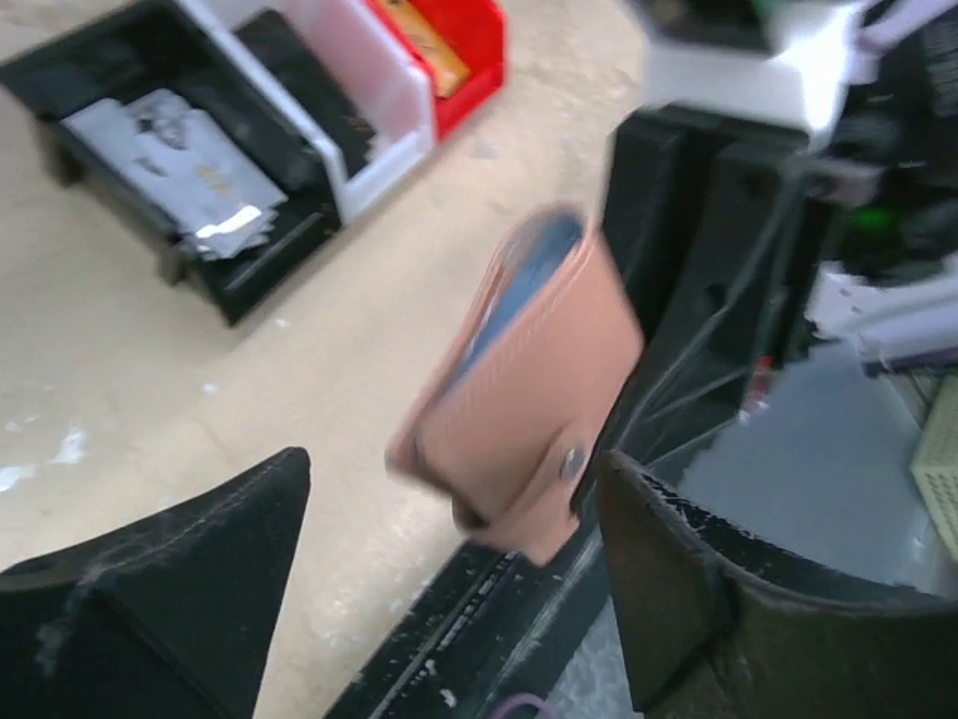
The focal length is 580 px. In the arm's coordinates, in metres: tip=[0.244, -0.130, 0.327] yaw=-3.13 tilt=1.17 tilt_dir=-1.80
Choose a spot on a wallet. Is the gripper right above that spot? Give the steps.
Wallet: pixel (500, 430)
Where the gripper would land: (454, 462)
Offset right in the picture ≈ 0.007 m
Offset up in the picture ≈ 0.008 m
Picture right, in the arm's axes = (cos(yaw), sin(yaw)) = (cos(-3.13), sin(-3.13)) = (-1.000, -0.012)
Picture up, in the arm's axes = (-sin(yaw), cos(yaw)) = (0.012, -1.000)
Move = offset right * picture right + offset up * picture up = 0.007 * (-1.000, -0.012) + 0.008 * (0.012, -1.000) = (-0.007, -0.008) m
Target = tip + move = (0.244, -0.130) + (-0.007, -0.008) = (0.237, -0.138) m
Distance to move = sqrt((-0.007)^2 + (-0.008)^2) = 0.011 m
Lined up (within 0.02 m)? 0.011 < 0.02, so yes
